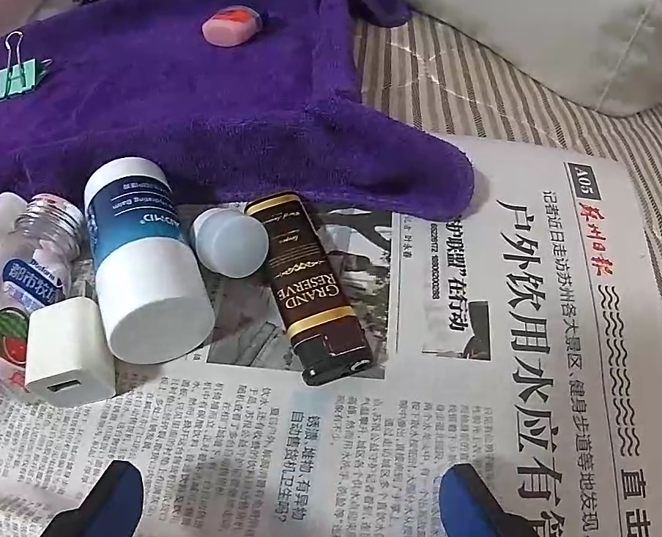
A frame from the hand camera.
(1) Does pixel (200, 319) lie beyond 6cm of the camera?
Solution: Yep.
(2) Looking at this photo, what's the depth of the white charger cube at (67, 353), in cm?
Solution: 12.2cm.
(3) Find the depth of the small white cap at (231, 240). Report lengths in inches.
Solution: 5.8in.
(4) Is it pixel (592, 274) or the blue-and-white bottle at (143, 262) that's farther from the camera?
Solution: Pixel (592, 274).
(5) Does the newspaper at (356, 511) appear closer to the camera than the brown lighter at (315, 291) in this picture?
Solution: Yep.
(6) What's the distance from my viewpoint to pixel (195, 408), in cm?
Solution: 13.6cm.
